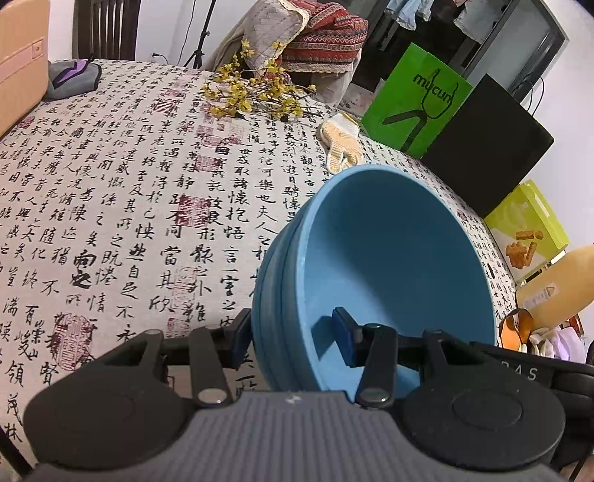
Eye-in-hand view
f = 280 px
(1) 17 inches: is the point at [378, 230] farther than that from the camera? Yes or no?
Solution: no
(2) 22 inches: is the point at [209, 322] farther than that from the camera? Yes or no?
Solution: no
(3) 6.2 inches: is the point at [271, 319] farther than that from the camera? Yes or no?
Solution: no
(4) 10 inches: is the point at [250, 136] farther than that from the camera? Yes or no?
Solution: yes
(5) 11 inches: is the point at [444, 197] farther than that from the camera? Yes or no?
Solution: yes
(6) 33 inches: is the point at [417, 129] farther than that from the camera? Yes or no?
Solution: no
